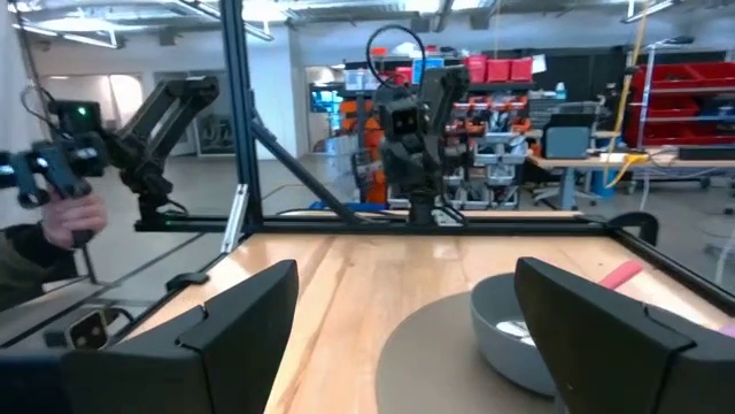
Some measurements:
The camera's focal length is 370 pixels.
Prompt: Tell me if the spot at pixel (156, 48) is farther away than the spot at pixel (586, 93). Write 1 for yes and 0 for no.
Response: 1

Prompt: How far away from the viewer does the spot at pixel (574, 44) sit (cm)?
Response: 451 cm

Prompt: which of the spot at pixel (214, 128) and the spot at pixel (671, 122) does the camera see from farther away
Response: the spot at pixel (214, 128)

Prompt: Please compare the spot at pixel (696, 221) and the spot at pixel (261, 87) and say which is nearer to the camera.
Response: the spot at pixel (696, 221)

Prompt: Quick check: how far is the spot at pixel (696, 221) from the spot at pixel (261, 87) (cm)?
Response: 509 cm

